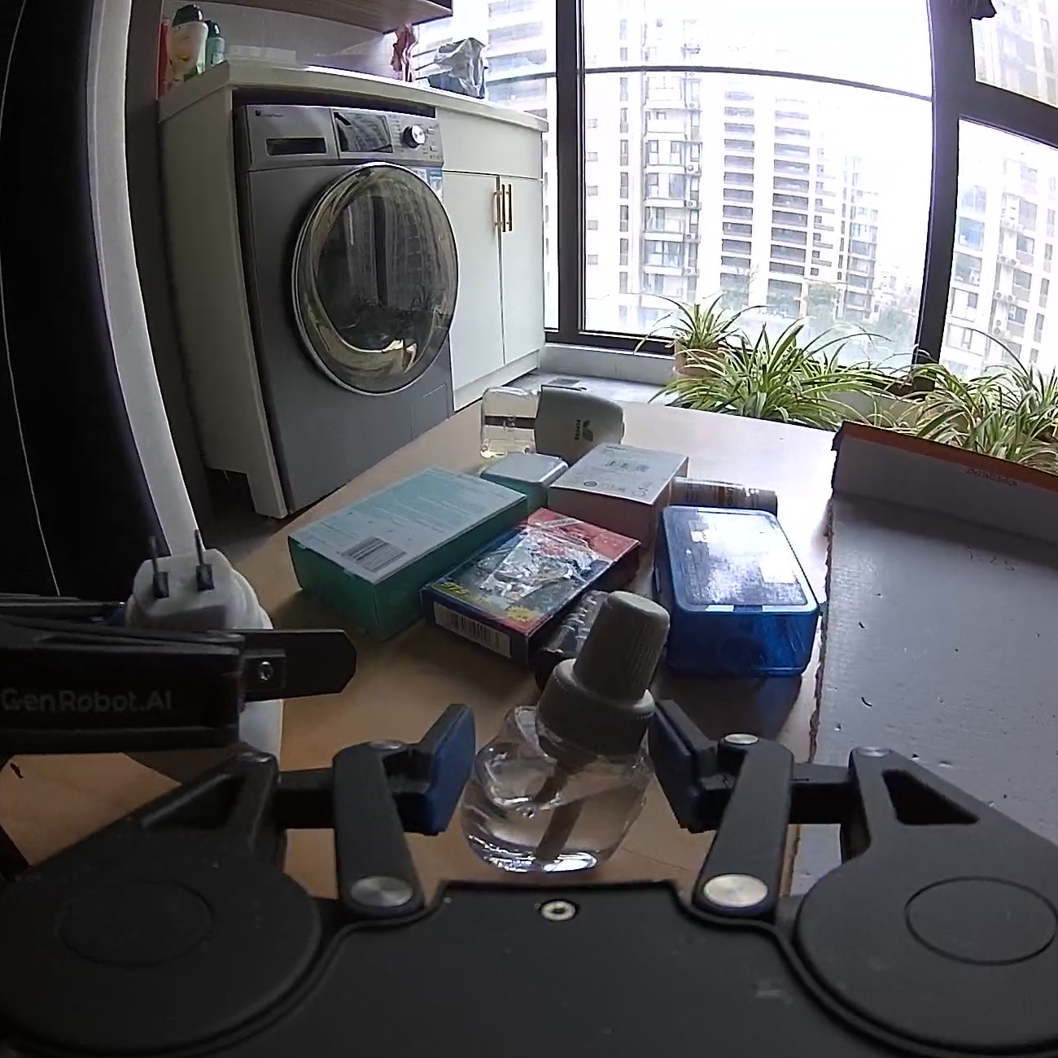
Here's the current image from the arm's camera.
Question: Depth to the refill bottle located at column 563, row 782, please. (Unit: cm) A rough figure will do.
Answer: 12 centimeters.

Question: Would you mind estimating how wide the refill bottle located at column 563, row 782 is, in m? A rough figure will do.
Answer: 0.03 meters.

